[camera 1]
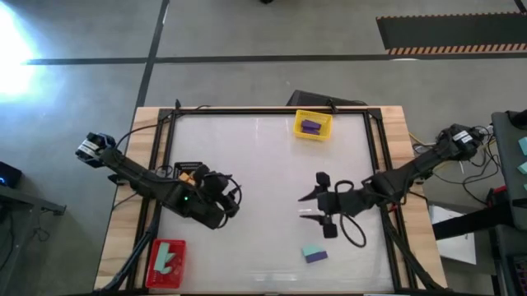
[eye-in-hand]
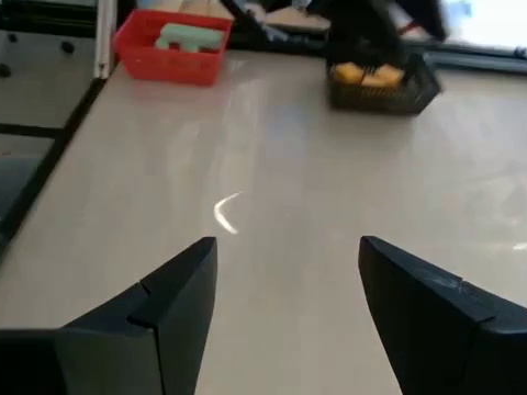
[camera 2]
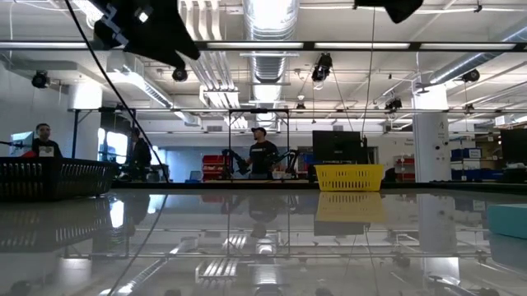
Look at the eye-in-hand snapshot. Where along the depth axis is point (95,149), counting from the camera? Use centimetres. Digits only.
42.8
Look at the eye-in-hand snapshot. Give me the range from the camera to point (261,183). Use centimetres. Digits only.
41.0
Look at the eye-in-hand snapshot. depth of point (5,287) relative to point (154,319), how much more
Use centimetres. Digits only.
25.1
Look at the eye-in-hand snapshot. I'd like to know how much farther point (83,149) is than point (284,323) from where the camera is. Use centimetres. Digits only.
11.7
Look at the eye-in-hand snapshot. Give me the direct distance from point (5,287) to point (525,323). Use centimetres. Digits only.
37.5
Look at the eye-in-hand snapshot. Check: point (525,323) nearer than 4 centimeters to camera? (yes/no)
no
